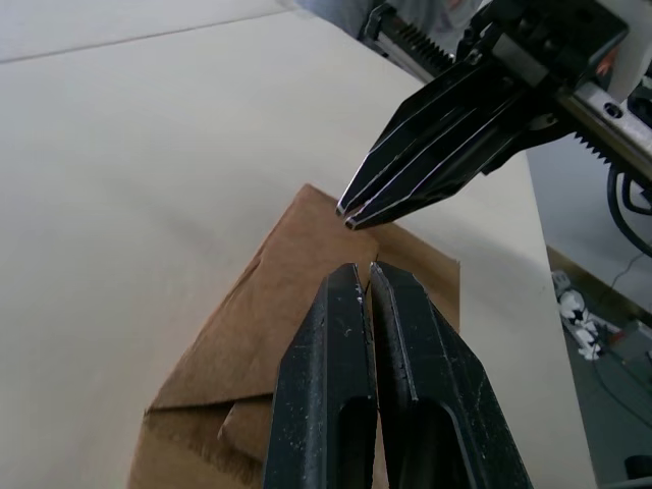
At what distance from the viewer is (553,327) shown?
0.264 metres

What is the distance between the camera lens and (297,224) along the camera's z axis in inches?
4.85

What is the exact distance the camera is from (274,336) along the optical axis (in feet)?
0.320

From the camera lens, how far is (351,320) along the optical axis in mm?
70

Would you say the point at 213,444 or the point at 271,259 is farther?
the point at 271,259

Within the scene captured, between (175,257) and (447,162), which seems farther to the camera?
(175,257)

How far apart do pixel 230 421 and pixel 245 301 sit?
0.029m

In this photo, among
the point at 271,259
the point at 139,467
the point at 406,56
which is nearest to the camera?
the point at 139,467

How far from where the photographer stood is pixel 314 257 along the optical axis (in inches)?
4.61

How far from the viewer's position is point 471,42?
0.447 feet

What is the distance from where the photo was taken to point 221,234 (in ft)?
0.610

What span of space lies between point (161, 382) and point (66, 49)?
0.197 metres

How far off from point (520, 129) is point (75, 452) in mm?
165

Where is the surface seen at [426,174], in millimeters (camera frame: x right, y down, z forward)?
(29, -20, 115)

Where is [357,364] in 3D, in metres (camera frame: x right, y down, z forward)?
(0.005, 0.018, 0.061)

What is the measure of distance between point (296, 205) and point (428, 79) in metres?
0.080

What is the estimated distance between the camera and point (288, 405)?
0.191 feet

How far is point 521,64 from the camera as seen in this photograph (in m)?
0.123

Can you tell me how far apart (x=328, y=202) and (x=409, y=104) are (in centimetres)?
4.0

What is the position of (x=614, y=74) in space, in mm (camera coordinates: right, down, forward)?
(94, -55, 129)

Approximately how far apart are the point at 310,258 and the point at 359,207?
0.020 m

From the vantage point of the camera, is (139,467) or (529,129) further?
(529,129)

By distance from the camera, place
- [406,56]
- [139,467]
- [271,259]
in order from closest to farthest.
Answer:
1. [139,467]
2. [271,259]
3. [406,56]
